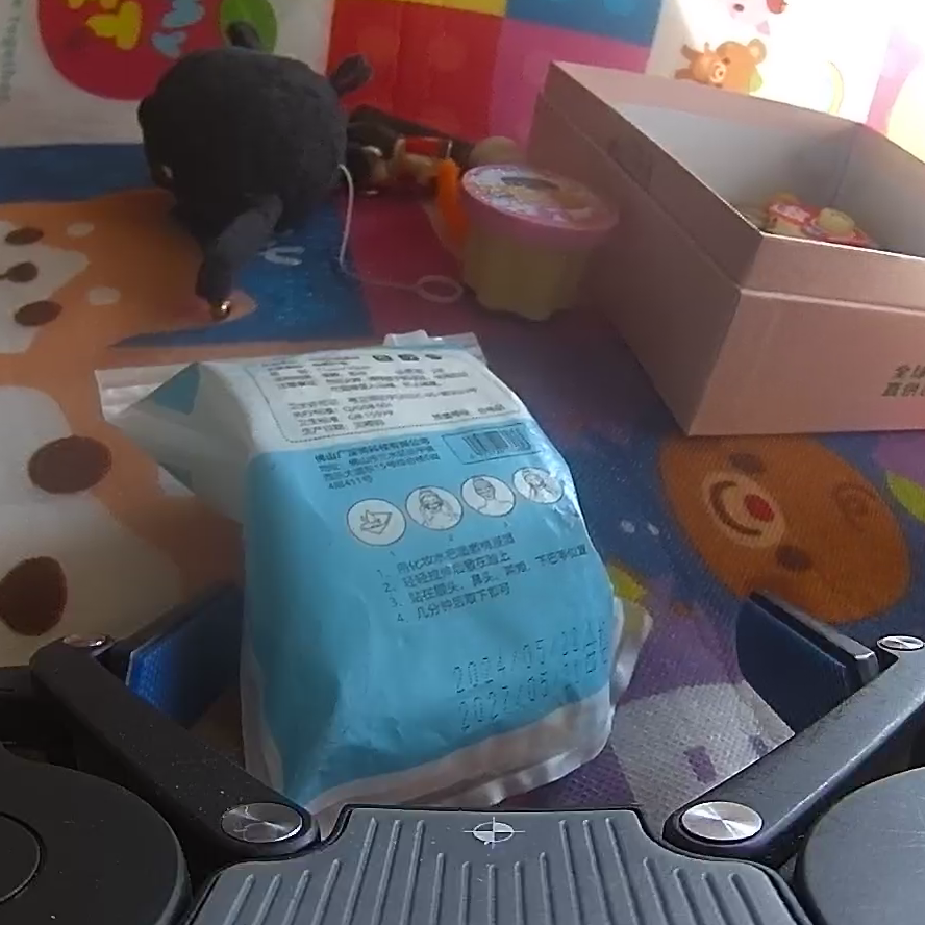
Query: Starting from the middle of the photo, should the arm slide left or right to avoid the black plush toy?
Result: right
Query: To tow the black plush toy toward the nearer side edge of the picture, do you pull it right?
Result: no
